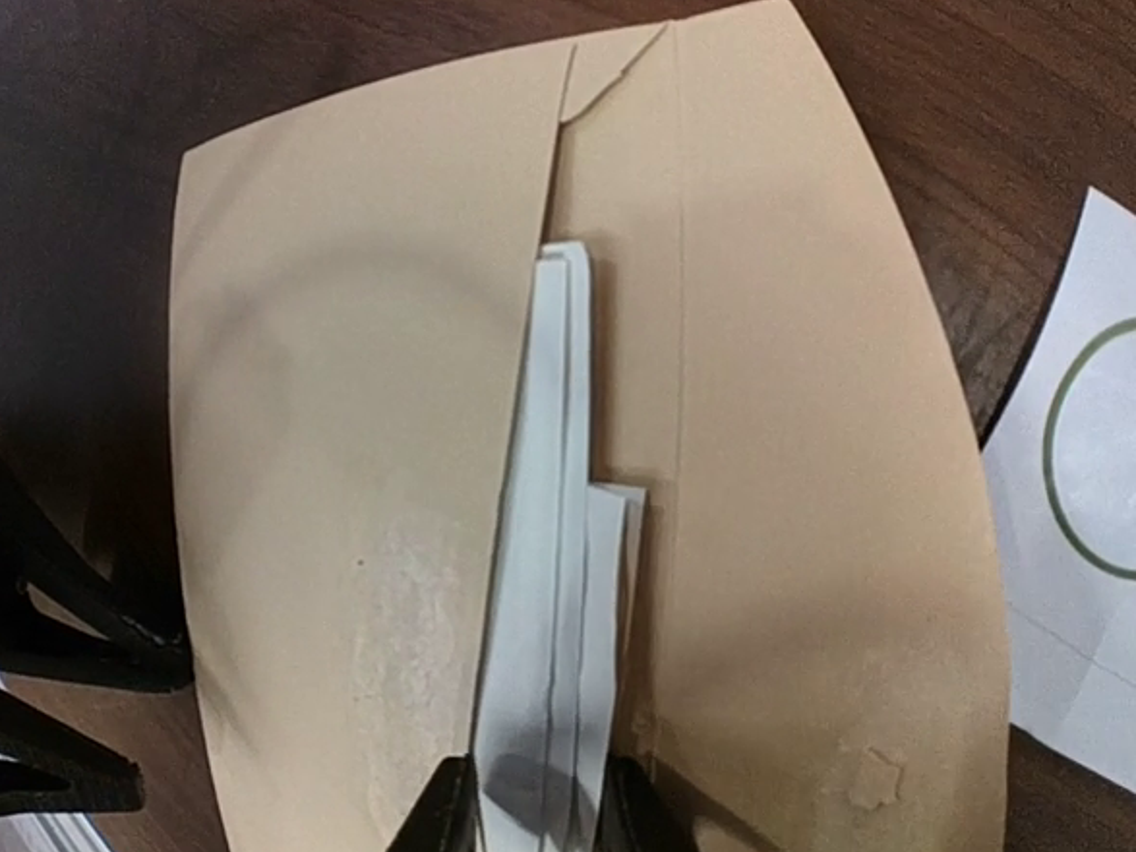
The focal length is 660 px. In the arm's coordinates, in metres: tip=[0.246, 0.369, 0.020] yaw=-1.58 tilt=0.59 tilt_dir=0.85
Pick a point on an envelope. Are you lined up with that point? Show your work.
Envelope: at (815, 641)
Spot straight below the gripper: (540, 786)
Error right in the picture ≈ 0.040 m
Error up in the picture ≈ 0.028 m
Picture right, in the arm's axes = (cos(yaw), sin(yaw)) = (cos(-1.58), sin(-1.58)) = (-0.009, -1.000)
Picture up, in the arm's axes = (-sin(yaw), cos(yaw)) = (1.000, -0.009)
Move = error right × picture right + error up × picture up = 0.040 × (-0.009, -1.000) + 0.028 × (1.000, -0.009) = (0.028, -0.040) m
Target = tip + move = (0.246, 0.369) + (0.028, -0.040) = (0.274, 0.329) m
Length of the move = √(0.028² + (-0.040)²) = 0.049 m
Lined up (within 0.02 m)? 0.049 ≥ 0.02, so no
